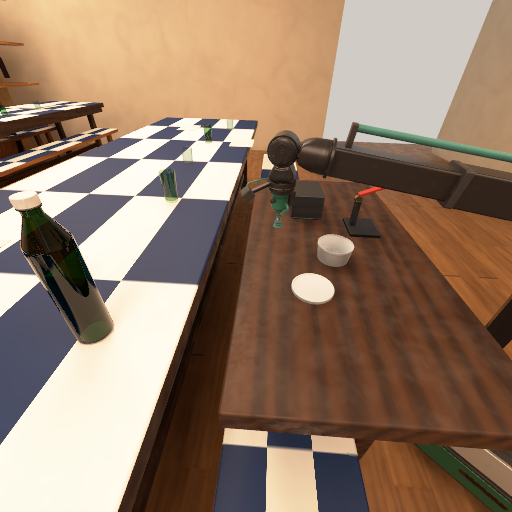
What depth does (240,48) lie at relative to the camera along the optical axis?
4.07 meters

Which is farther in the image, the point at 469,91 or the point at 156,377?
the point at 469,91

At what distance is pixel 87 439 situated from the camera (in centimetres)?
40.7

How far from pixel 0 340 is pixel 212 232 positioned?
1.982 feet

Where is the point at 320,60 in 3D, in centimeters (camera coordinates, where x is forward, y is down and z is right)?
(409.7, -311.9, 102.9)

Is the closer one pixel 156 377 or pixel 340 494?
pixel 156 377

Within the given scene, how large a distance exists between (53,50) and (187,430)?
6024mm

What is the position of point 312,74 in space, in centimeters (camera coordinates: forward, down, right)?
(420.9, -297.5, 92.6)

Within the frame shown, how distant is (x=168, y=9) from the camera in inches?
151.84

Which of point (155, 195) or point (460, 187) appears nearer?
point (460, 187)

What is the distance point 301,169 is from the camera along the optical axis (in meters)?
4.05

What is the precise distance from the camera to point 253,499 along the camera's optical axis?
598 mm

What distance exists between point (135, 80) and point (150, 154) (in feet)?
12.48

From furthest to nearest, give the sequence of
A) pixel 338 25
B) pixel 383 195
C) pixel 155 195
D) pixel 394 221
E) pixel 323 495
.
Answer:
pixel 338 25 > pixel 383 195 > pixel 155 195 > pixel 394 221 > pixel 323 495

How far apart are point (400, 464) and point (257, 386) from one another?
38.71 inches

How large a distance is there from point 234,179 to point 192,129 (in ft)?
4.68

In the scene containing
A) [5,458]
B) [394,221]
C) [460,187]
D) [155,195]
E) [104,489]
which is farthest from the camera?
[155,195]

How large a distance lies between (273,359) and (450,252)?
7.925 ft

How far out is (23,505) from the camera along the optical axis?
1.129 ft

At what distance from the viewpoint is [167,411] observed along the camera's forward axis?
940mm

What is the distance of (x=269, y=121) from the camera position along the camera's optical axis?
4652mm

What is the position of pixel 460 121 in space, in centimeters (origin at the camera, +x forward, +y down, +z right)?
(438.4, -229.6, 349.2)

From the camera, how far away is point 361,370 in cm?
51.1
